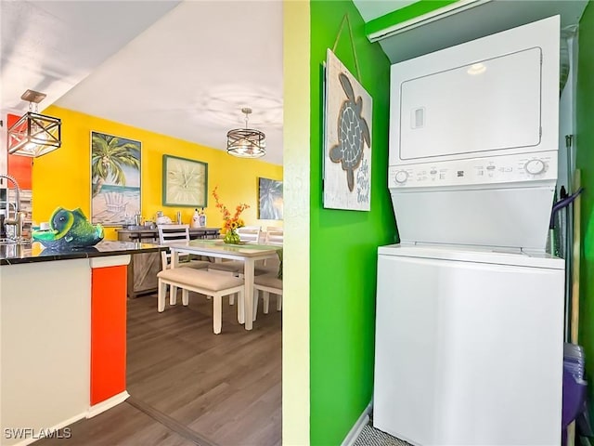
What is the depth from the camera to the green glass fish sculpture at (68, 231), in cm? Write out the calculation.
Opposite edges: (31, 232), (103, 232)
Real size parallel to the image plane ≈ 38.4 cm
Apparent size = 103 - 31 = 72 px
Focal length ≈ 290 px
Depth = focal length * real size / apparent size = 290 * 38.4 / 72 = 154.7 cm
